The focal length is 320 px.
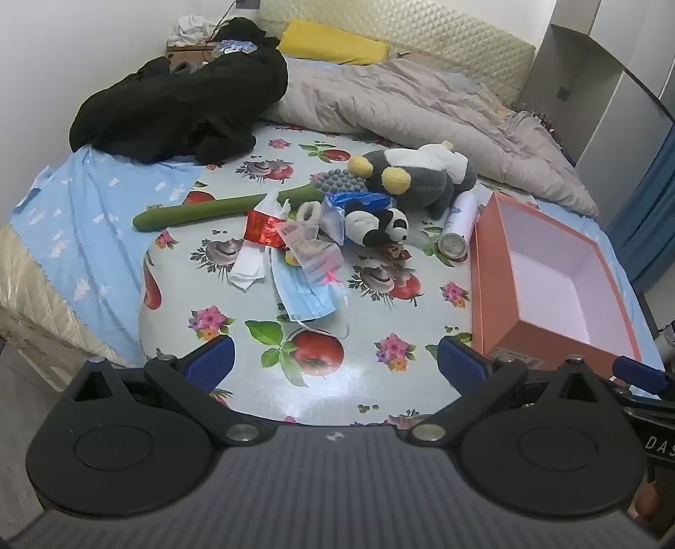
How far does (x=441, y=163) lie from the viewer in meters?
0.642

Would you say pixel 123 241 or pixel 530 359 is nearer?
pixel 530 359

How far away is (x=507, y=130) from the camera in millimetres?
993

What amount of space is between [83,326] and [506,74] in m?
2.408

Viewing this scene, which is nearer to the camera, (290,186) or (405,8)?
(290,186)

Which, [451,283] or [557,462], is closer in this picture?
[557,462]

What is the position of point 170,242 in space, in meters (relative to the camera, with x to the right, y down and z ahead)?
(-0.272, -0.036, 0.466)

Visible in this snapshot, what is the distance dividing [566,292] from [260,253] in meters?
0.661

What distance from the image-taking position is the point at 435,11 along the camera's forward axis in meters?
1.426

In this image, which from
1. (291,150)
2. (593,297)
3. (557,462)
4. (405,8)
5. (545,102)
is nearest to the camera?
(557,462)

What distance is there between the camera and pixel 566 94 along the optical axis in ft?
5.284

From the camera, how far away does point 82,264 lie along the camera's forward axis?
0.394 metres

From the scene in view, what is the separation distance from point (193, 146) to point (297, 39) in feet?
4.463

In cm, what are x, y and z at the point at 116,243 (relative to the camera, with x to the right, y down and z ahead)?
(-37.1, -3.5, 43.7)

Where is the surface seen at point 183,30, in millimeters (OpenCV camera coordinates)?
(-900, -1375, 1302)

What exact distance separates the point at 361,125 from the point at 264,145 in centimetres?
28.1

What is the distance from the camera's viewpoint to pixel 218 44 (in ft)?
4.570

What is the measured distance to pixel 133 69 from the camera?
117.5 centimetres

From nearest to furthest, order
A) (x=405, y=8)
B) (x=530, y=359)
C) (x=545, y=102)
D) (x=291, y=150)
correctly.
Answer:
(x=530, y=359) → (x=291, y=150) → (x=405, y=8) → (x=545, y=102)

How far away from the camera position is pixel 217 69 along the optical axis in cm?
62.8

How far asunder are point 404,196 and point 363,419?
0.400 meters

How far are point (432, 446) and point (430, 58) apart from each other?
217.3 centimetres

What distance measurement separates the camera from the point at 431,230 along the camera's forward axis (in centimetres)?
63.0
